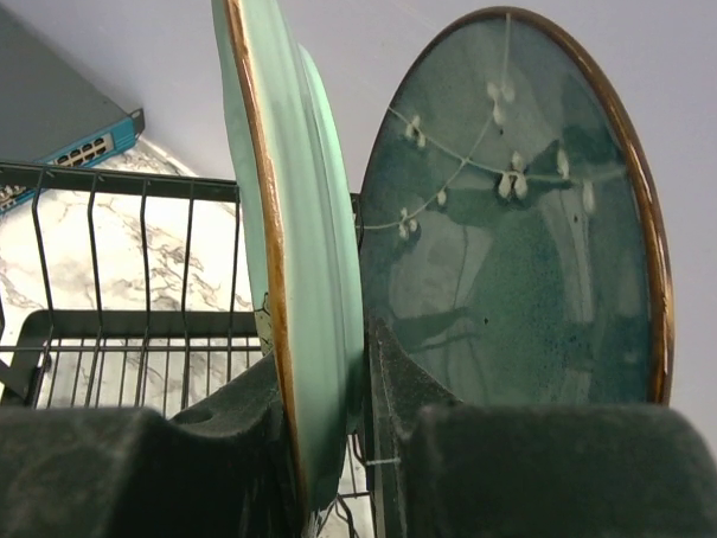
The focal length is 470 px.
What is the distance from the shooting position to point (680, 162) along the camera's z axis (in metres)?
0.267

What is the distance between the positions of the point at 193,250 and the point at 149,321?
137mm

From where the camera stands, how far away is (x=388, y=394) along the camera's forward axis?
0.085m

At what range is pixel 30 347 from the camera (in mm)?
357

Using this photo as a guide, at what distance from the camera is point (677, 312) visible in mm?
330

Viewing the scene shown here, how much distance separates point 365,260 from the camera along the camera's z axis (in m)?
0.270

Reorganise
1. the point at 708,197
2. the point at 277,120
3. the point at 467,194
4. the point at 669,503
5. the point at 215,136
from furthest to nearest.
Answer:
the point at 215,136, the point at 708,197, the point at 467,194, the point at 277,120, the point at 669,503

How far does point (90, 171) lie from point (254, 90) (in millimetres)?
210

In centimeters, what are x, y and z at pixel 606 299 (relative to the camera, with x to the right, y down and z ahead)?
(5.6, 0.7, 10.4)

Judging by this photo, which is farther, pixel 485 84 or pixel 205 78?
pixel 205 78

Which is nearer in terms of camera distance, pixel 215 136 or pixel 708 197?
pixel 708 197

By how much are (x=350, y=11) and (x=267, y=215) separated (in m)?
0.299

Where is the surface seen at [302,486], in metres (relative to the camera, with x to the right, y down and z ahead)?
(-0.010, 0.040, 0.086)

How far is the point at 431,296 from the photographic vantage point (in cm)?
21.3

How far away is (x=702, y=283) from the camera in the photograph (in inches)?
12.04

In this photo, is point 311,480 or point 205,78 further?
point 205,78

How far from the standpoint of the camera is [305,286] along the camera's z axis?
0.081 metres

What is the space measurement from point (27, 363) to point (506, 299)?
0.373 metres

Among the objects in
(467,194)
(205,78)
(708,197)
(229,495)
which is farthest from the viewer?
(205,78)

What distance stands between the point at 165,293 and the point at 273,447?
448mm

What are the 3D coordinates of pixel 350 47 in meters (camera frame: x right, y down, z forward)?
(-0.006, -0.162, 0.339)

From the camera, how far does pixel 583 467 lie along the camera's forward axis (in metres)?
0.031

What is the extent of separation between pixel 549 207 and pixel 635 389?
5.9 centimetres
